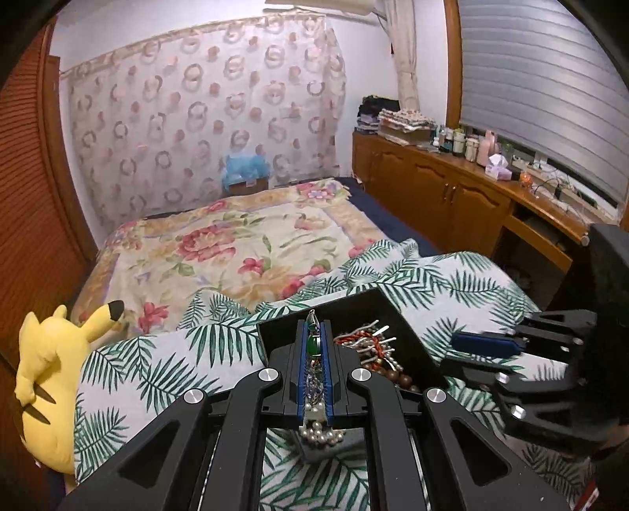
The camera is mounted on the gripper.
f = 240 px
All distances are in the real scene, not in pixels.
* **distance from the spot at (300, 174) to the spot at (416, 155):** 3.3 feet
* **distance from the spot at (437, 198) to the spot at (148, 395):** 5.2 feet
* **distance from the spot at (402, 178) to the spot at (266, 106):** 3.9 feet
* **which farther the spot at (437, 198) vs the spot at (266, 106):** the spot at (266, 106)
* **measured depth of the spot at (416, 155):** 4.5 feet
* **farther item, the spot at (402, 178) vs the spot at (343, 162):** the spot at (343, 162)
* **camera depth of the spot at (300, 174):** 6.5 feet
